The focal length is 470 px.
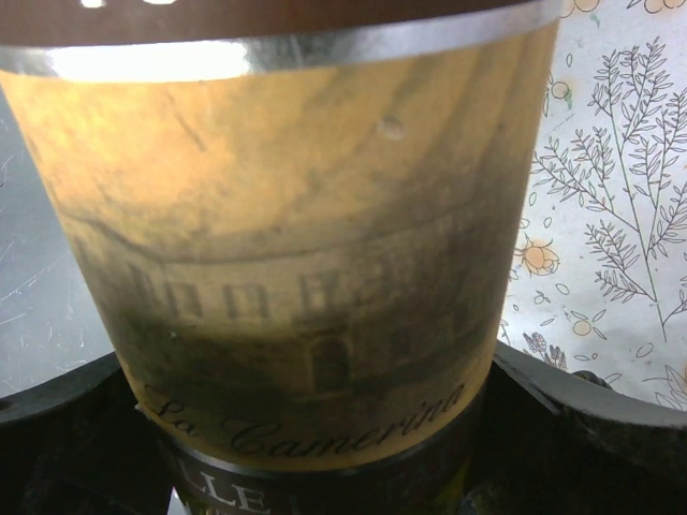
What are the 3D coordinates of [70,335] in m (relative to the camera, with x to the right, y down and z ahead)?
(-0.243, 0.069, 0.398)

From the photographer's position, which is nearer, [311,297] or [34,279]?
[311,297]

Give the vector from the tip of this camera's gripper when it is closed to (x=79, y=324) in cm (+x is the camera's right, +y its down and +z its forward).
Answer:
(-22.1, 3.8, 24.2)

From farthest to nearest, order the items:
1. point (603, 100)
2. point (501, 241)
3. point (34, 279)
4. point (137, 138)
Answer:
point (34, 279), point (603, 100), point (501, 241), point (137, 138)

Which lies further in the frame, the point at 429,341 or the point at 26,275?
the point at 26,275

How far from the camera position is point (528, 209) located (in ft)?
0.87

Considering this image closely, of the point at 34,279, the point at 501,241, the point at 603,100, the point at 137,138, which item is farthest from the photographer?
the point at 34,279

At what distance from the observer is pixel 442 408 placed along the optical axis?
7.7 centimetres

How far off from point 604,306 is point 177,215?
0.893 feet

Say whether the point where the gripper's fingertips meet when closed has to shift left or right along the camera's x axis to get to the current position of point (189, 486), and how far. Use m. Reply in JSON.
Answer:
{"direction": "left", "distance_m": 0.021}

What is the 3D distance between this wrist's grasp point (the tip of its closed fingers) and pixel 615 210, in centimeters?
19.0

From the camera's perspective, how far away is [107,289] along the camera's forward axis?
6.3cm

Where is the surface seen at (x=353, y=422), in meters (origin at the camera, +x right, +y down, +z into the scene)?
(0.001, 0.024, 0.068)

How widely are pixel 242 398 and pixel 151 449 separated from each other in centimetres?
4.7

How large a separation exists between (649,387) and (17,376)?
52.4 cm

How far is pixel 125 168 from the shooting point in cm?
5.0

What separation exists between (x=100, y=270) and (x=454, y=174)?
48mm

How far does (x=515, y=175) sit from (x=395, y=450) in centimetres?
4.6

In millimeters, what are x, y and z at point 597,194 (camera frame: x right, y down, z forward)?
(135, -33, 253)

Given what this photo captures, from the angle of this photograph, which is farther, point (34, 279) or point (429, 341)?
point (34, 279)

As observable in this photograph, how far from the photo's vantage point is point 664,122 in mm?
237

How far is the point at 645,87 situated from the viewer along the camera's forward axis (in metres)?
0.23

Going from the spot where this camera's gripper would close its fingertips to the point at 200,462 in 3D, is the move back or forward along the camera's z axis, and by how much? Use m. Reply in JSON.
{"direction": "back", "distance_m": 0.071}

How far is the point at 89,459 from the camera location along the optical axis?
75 mm

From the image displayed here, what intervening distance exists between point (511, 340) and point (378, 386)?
243 millimetres

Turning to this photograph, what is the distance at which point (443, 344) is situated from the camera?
69 millimetres

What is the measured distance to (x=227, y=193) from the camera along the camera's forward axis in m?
0.05
